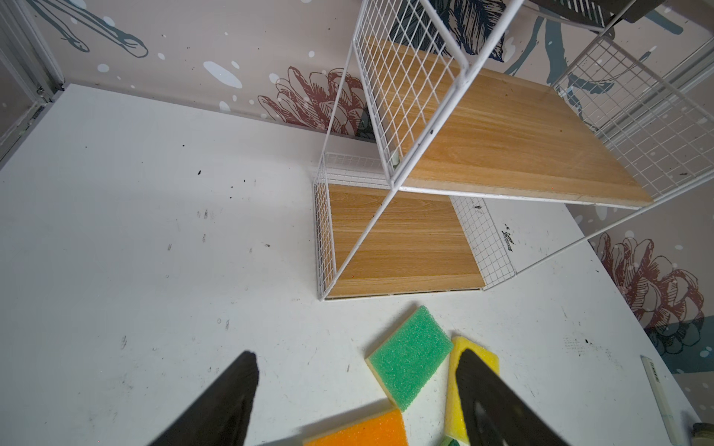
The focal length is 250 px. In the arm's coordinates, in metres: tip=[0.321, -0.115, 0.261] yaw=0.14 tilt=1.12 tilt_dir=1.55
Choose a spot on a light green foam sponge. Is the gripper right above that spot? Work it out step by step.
Light green foam sponge: pixel (405, 361)
Going straight down, the gripper lands at: (284, 397)
Offset right in the picture ≈ 0.148 m
Offset up in the picture ≈ 0.036 m
Picture right, in the arm's axes = (cos(yaw), sin(yaw)) = (cos(0.14), sin(0.14)) = (0.990, 0.140)
Picture up, in the arm's axes = (-sin(yaw), cos(yaw)) = (-0.140, 0.990)
Move = offset right * picture right + offset up * picture up = 0.148 * (0.990, 0.140) + 0.036 * (-0.140, 0.990) = (0.141, 0.056) m
Target = tip + move = (0.321, -0.115) + (0.141, 0.056) = (0.462, -0.059) m
Length of the move = sqrt(0.141^2 + 0.056^2) = 0.152 m
Lined up (within 0.02 m)? 0.152 >= 0.02, so no
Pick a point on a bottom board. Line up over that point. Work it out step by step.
Bottom board: pixel (412, 256)
Going straight down, the gripper lands at: (284, 397)
Offset right in the picture ≈ 0.185 m
Offset up in the picture ≈ 0.187 m
Picture right, in the arm's axes = (cos(yaw), sin(yaw)) = (cos(0.14), sin(0.14)) = (0.990, 0.140)
Picture up, in the arm's axes = (-sin(yaw), cos(yaw)) = (-0.140, 0.990)
Move = offset right * picture right + offset up * picture up = 0.185 * (0.990, 0.140) + 0.187 * (-0.140, 0.990) = (0.157, 0.211) m
Target = tip + move = (0.321, -0.115) + (0.157, 0.211) = (0.478, 0.096) m
Length of the move = sqrt(0.157^2 + 0.211^2) = 0.263 m
Lined up already (within 0.02 m)? 0.263 >= 0.02, so no
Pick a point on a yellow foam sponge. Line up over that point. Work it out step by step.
Yellow foam sponge: pixel (454, 428)
Going straight down, the gripper lands at: (284, 397)
Offset right in the picture ≈ 0.211 m
Offset up in the picture ≈ -0.031 m
Picture right, in the arm's axes = (cos(yaw), sin(yaw)) = (cos(0.14), sin(0.14)) = (0.990, 0.140)
Picture up, in the arm's axes = (-sin(yaw), cos(yaw)) = (-0.140, 0.990)
Move = offset right * picture right + offset up * picture up = 0.211 * (0.990, 0.140) + (-0.031) * (-0.140, 0.990) = (0.213, -0.001) m
Target = tip + move = (0.321, -0.115) + (0.213, -0.001) = (0.534, -0.116) m
Length of the move = sqrt(0.213^2 + (-0.001)^2) = 0.213 m
Lined up already (within 0.02 m)? 0.213 >= 0.02, so no
